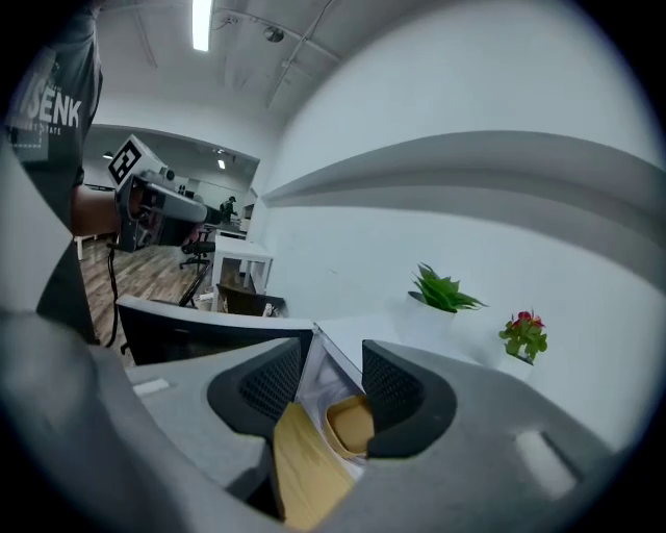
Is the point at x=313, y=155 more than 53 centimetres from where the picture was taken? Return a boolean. true
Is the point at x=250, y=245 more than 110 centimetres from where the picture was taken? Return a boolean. true
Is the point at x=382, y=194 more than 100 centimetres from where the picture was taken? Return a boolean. false
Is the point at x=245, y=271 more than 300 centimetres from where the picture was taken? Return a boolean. false
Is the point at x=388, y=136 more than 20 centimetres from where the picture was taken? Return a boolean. true
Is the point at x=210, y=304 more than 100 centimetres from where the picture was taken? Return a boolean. true
